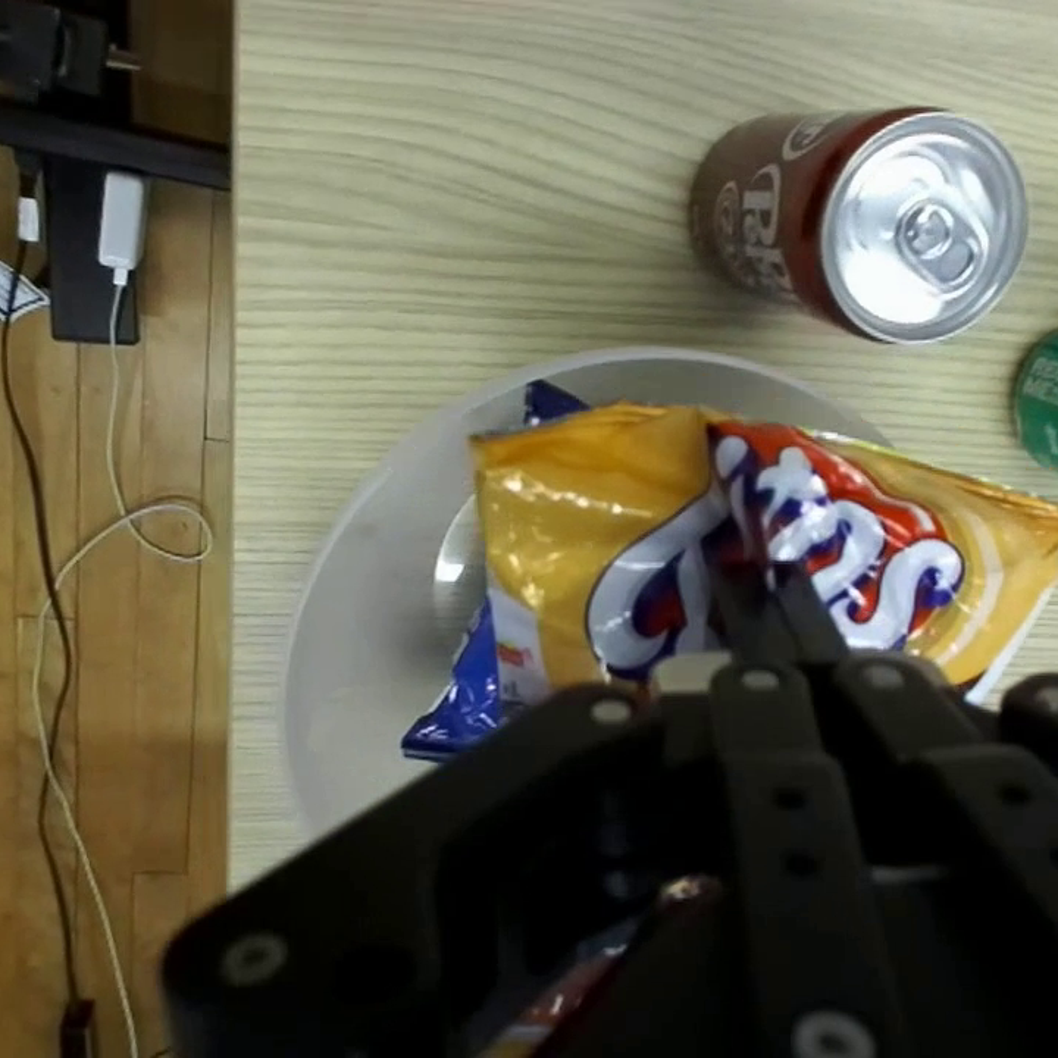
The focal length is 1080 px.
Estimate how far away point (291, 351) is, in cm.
34.1
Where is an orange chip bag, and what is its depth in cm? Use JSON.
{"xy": [631, 494], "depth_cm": 17.4}
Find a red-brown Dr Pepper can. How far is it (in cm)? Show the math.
Pixel: (858, 207)
Endpoints: (858, 112), (858, 332)
Size in pixels = 332 - 112 = 220 px
True size ≈ 5.3 cm
Distance from the camera = focal length * true size / size in pixels = 1080 * 5.3 / 220 = 26.0 cm
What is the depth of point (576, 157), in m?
0.338
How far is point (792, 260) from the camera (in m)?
0.271
